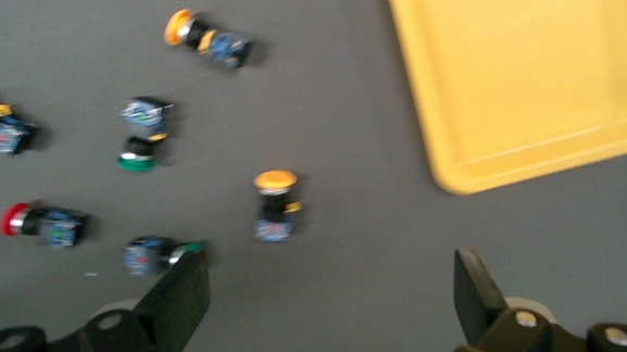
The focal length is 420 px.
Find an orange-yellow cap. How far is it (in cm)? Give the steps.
Location: (182, 16)
Edge pixels: (169, 43), (184, 8)
Size in the image = sqrt((184 - 169)^2 + (43 - 8)^2) = 38 px
Real size: about 3.9 cm
Distance = focal length * real size / size in the image = 420 * 3.9 / 38 = 43.1 cm
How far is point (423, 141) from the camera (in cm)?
47.9
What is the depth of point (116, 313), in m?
0.111
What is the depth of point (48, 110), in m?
0.481
